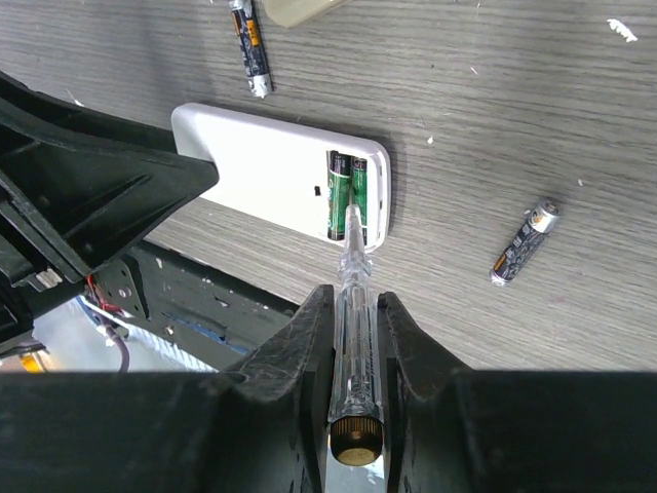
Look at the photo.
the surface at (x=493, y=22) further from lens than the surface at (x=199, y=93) No
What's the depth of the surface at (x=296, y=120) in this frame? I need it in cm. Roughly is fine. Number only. 22
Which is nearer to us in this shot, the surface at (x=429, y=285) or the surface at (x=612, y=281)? surface at (x=612, y=281)
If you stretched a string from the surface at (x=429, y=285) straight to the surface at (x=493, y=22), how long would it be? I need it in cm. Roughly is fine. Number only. 12
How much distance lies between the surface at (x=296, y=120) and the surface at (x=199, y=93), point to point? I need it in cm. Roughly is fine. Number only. 7
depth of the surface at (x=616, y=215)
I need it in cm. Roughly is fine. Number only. 15
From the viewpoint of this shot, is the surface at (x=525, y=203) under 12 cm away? No
